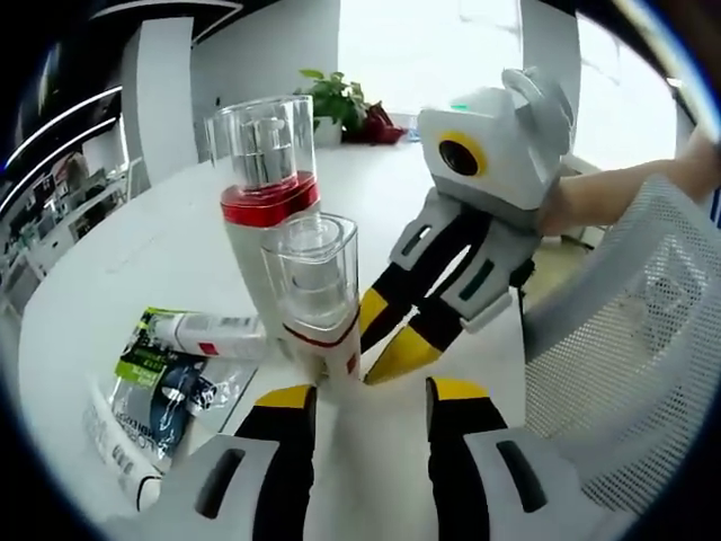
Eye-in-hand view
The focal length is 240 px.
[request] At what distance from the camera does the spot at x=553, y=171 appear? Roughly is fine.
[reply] 9 centimeters
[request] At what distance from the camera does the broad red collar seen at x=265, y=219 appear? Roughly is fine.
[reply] 8 centimeters
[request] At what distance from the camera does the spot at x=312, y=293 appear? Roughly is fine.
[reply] 8 centimeters
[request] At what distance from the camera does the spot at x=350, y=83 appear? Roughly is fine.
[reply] 80 centimeters
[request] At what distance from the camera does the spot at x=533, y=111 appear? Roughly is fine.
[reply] 7 centimeters
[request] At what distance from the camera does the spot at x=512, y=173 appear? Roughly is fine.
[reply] 9 centimeters
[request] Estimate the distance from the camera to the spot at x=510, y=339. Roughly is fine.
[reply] 18 centimeters
